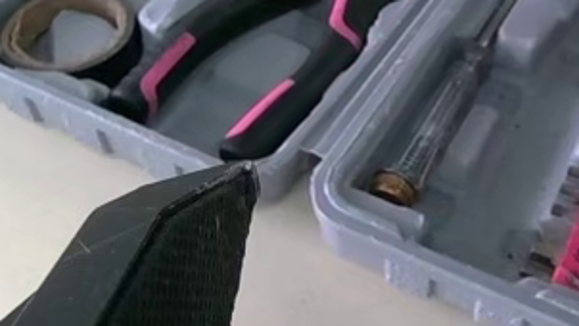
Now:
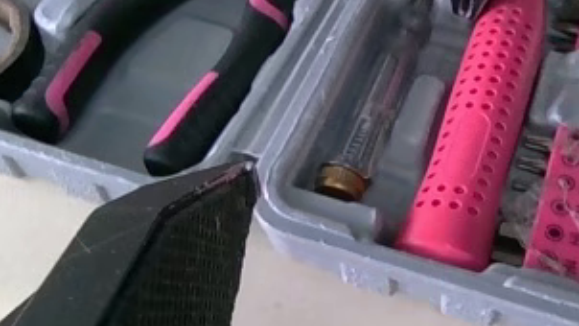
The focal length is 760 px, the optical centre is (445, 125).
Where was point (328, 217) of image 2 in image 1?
[380, 216]
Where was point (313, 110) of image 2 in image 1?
[376, 122]
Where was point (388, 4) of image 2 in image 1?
[454, 39]
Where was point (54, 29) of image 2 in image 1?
[154, 29]
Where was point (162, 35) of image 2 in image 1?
[247, 45]
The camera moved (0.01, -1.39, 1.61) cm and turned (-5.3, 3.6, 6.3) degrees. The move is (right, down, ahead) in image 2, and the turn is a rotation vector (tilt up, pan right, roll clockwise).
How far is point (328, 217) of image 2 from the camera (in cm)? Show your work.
In image 1: (380, 216)
Lens distortion: small
Without the rotation = (380, 216) rotated by (5.3, -3.6, -6.3) degrees = (339, 155)
Shift in y = 155 − 217 = -62 px
Pixels from centre = 155 − 125 = 30 px
Depth = (focal length × move down − pixels from centre × move ahead) ÷ shift = (760 × (-1.39) − 30 × 1.61) ÷ (-62) = (-1056.4 − 48.3) ÷ (-62) = -1104.7 ÷ (-62) = 17.8 cm
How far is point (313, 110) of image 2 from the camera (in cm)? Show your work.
In image 1: (376, 122)
Lens distortion: small
Without the rotation = (376, 122) rotated by (5.3, -3.6, -6.3) degrees = (323, 62)
Shift in y = 62 − 110 = -48 px
Pixels from centre = 62 − 125 = -63 px
Depth = (focal length × move down − pixels from centre × move ahead) ÷ shift = (760 × (-1.39) − (-63) × 1.61) ÷ (-48) = (-1056.4 − (-101.43)) ÷ (-48) = -954.97 ÷ (-48) = 19.9 cm
